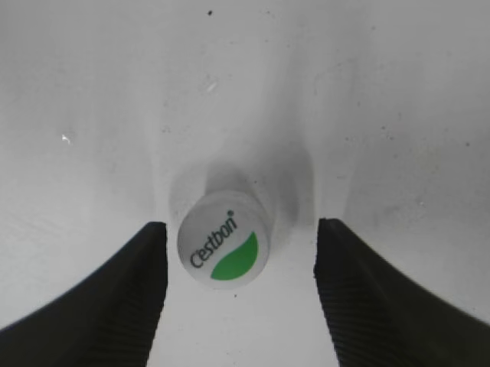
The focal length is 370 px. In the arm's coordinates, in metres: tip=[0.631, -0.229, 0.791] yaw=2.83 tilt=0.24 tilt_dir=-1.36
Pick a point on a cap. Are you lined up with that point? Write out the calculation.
Cap: pixel (223, 249)
Spot straight below the gripper: (243, 248)
Gap right in the picture ≈ -0.005 m
Gap up in the picture ≈ 0.000 m
Picture right, in the arm's axes = (cos(yaw), sin(yaw)) = (cos(2.83), sin(2.83)) = (-0.952, 0.307)
Picture up, in the arm's axes = (-sin(yaw), cos(yaw)) = (-0.307, -0.952)
Move = gap right × picture right + gap up × picture up = -0.005 × (-0.952, 0.307) + 0.000 × (-0.307, -0.952) = (0.005, -0.002) m
New position = tip + move = (0.631, -0.229) + (0.005, -0.002) = (0.636, -0.231) m
Distance to move = √(0.005² + (-0.002)²) = 0.005 m
Lined up (within 0.02 m)? 0.005 < 0.02, so yes
